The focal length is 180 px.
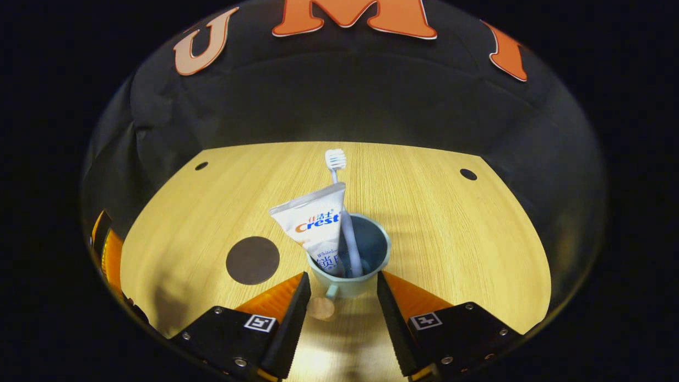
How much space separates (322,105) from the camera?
0.417 metres

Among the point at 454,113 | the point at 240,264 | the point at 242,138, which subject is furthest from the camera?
the point at 242,138

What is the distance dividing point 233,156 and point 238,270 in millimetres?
427

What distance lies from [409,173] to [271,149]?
1.286ft

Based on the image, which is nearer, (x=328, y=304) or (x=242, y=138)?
(x=328, y=304)

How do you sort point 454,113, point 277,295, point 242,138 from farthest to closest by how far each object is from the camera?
1. point 242,138
2. point 454,113
3. point 277,295

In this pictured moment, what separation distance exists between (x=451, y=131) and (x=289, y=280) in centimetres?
53.1

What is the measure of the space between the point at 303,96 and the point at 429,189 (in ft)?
1.315

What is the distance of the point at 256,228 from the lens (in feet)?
0.862

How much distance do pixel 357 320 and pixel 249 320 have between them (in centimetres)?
14.8

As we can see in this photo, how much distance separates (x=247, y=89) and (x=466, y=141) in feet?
2.170

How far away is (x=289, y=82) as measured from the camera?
36.2cm

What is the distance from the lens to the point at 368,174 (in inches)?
14.78

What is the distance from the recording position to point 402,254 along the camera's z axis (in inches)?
8.73

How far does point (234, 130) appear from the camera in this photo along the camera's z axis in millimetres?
498

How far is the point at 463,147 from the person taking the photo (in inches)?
17.04

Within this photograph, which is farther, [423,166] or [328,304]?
[423,166]

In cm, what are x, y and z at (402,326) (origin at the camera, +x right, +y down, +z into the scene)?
(3.3, 7.9, 6.1)

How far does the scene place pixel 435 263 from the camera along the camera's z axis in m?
0.204

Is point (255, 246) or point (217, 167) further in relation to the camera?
point (217, 167)

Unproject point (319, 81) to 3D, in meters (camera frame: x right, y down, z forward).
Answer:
(-0.051, -0.308, 0.355)

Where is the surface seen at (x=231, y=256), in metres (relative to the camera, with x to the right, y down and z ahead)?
(-0.167, 0.111, 0.218)

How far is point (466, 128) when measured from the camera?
14.73 inches
